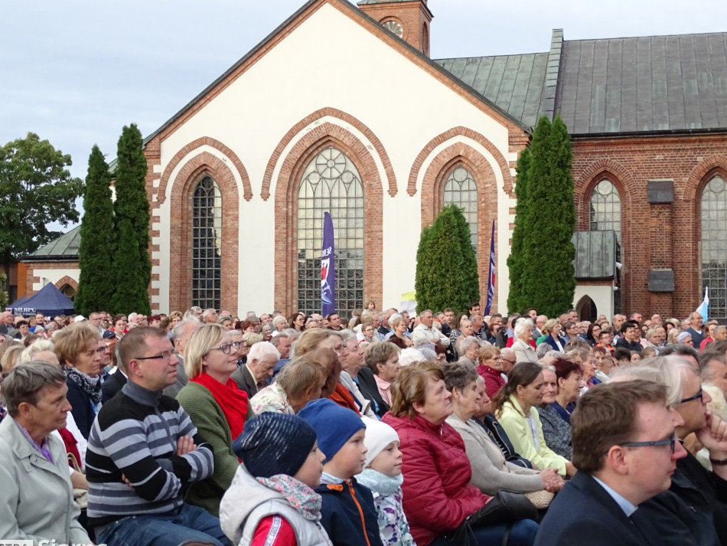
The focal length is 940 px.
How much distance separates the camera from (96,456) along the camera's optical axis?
5.69 meters

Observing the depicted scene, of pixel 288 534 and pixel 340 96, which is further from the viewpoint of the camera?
pixel 340 96

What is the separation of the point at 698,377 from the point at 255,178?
84.1 feet

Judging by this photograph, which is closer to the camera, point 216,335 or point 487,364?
point 216,335

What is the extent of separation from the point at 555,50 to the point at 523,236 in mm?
10000

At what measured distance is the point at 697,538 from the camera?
4508mm

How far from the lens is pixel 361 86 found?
29.4 meters

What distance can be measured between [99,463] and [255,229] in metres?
24.8

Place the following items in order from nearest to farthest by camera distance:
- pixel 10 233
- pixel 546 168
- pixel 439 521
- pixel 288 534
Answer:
pixel 288 534, pixel 439 521, pixel 546 168, pixel 10 233

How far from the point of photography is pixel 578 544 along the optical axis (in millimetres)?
3343

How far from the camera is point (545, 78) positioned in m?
33.4

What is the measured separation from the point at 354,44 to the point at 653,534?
27.0 m

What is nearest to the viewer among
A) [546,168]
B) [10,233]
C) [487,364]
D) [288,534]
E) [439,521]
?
[288,534]

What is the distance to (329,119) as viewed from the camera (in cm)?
2963

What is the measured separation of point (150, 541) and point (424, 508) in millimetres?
1710

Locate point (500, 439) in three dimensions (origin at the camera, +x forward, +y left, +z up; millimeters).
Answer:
(7851, -1148, -1388)

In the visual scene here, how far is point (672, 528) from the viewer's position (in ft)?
13.3

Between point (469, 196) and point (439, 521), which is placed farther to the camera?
point (469, 196)

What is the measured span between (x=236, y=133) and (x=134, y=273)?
5526 mm

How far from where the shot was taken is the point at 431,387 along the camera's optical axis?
247 inches

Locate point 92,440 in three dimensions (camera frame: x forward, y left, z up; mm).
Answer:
(5729, 1651, -1023)

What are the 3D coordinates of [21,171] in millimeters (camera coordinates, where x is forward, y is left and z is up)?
(52912, 19278, 5730)

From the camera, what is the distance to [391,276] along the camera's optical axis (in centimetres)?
2950
